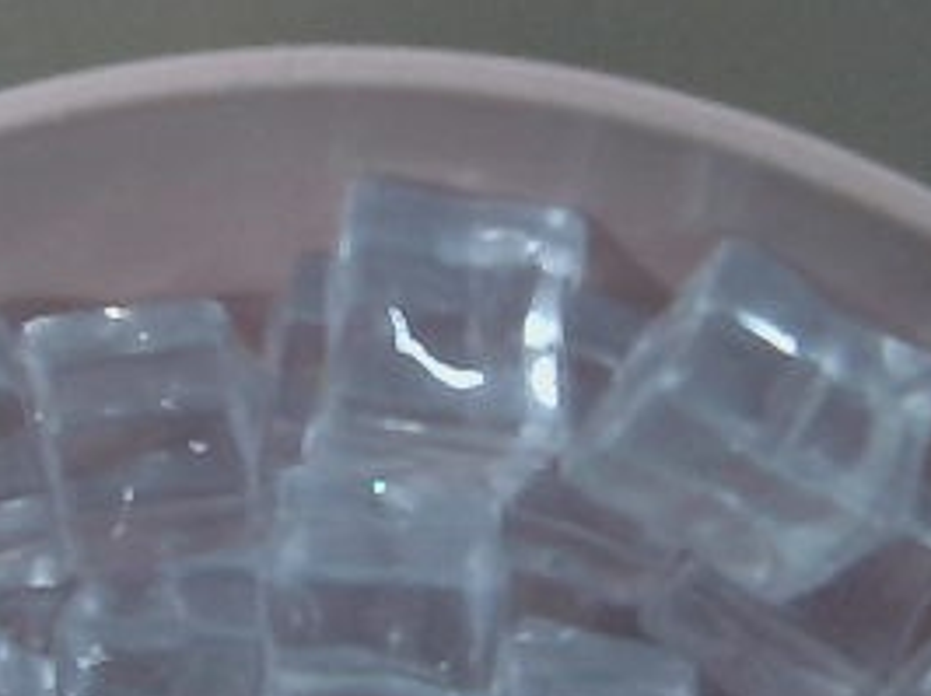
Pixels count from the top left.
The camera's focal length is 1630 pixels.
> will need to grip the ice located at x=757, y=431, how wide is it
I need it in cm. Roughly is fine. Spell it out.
Three centimetres.
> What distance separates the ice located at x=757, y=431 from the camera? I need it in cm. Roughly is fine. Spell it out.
Fifteen centimetres.
